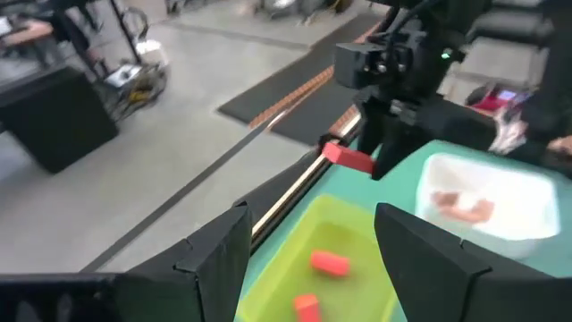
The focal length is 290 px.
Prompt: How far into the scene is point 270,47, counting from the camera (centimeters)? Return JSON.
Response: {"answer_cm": 338.5}

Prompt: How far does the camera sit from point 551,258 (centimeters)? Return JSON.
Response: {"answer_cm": 47.1}

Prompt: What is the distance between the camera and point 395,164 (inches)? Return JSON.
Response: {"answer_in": 11.7}

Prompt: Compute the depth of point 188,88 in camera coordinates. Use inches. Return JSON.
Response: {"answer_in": 114.0}

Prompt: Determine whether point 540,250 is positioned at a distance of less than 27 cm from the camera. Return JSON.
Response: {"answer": false}

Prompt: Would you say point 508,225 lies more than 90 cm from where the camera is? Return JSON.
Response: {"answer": false}

